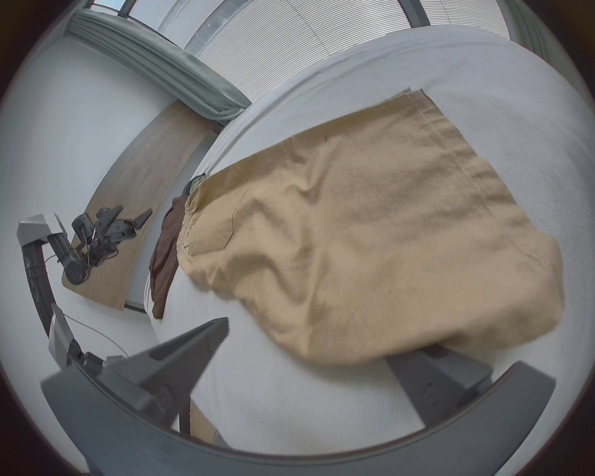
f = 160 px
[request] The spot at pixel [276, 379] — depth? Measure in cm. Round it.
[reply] 11 cm.
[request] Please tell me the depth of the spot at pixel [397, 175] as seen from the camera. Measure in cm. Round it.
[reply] I'd say 12 cm.
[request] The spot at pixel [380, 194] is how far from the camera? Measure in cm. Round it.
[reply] Maybe 12 cm.
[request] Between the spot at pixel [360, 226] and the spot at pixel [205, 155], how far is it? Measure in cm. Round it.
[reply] That's roughly 118 cm.
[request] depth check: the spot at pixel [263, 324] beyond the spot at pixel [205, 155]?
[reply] nope
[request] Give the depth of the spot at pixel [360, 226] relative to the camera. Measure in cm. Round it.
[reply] It's roughly 13 cm from the lens.
